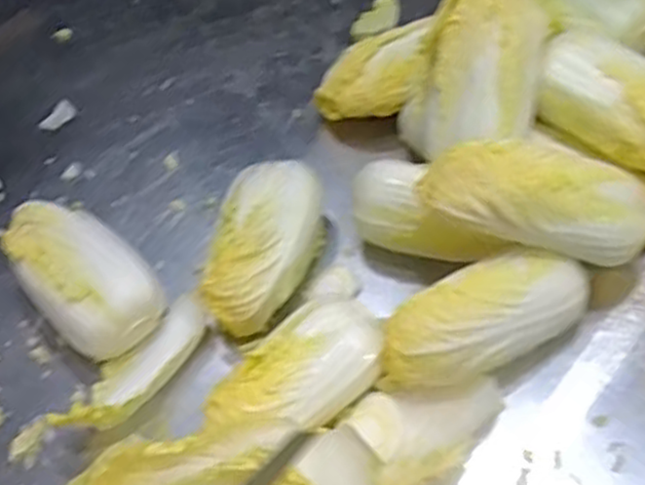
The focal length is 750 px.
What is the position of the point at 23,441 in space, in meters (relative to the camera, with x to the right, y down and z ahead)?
(-0.214, 0.142, 0.541)

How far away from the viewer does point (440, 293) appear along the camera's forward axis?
0.493m

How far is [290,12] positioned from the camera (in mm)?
786

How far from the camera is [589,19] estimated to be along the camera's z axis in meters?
0.591

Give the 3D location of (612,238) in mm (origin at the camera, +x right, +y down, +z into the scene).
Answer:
(194, -3, 501)

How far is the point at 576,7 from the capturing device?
596 millimetres

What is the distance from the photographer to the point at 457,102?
1.773 ft

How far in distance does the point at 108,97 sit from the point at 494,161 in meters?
0.420

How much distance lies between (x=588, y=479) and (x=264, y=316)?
0.249 metres

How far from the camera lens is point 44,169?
0.689 metres

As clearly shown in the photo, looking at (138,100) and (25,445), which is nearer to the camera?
(25,445)

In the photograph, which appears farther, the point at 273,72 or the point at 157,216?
the point at 273,72

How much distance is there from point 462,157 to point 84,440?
0.333m

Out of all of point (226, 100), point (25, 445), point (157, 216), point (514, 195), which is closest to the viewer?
point (514, 195)

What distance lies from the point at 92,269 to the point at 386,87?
0.279 meters

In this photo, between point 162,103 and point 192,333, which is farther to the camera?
point 162,103

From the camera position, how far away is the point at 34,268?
56.1 centimetres

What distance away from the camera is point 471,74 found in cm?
53.2

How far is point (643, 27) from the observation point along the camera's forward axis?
0.582 meters

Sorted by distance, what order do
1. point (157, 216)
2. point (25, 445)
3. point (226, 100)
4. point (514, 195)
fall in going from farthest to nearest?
point (226, 100) > point (157, 216) > point (25, 445) > point (514, 195)

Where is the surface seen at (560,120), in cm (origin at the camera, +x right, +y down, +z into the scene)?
(17.6, -9.0, 55.4)

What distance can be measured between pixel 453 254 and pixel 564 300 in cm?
9.3

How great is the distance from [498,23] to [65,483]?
440 mm
